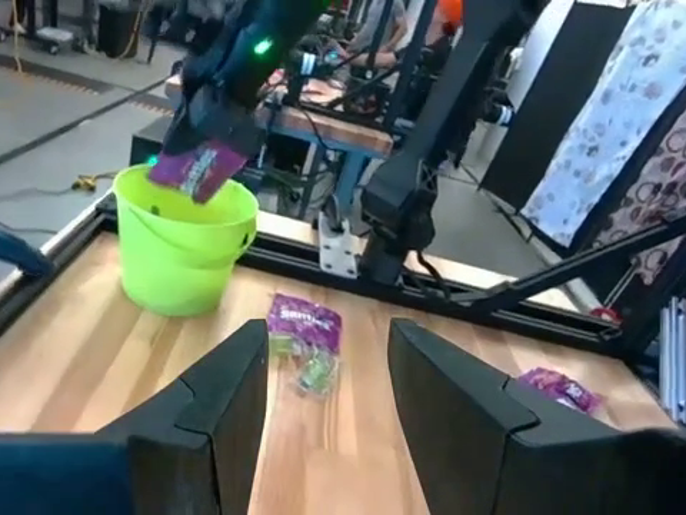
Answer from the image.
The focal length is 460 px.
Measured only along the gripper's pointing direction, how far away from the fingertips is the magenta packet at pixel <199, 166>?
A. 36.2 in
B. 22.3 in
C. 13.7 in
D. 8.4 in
C. 13.7 in
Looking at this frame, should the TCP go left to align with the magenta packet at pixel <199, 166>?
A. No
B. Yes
B. Yes
